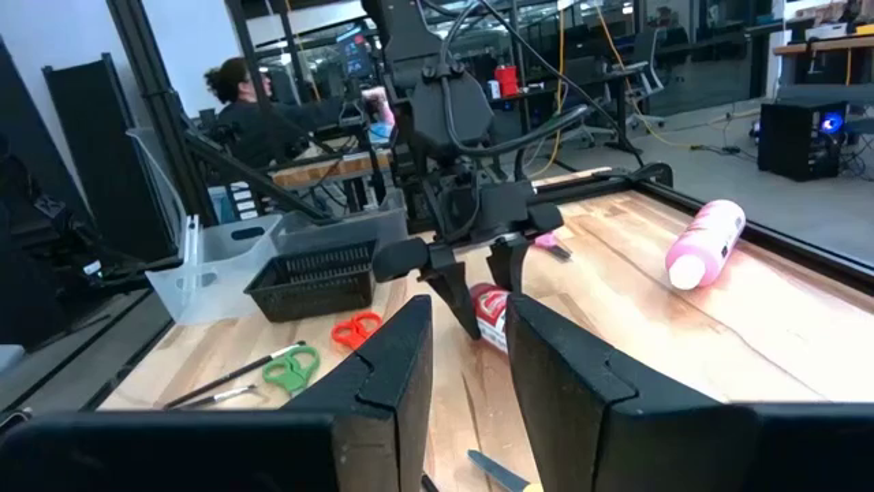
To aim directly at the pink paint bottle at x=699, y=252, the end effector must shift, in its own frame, down.
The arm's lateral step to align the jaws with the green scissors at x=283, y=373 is 15.8 cm to the left.
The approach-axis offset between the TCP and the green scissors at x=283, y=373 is 26.0 cm.
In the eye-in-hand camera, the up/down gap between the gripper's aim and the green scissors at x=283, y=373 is 21.3 cm down.
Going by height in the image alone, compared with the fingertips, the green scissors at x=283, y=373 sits lower.
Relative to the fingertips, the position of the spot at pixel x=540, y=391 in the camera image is lower.
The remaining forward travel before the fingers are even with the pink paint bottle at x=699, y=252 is 29.7 cm.
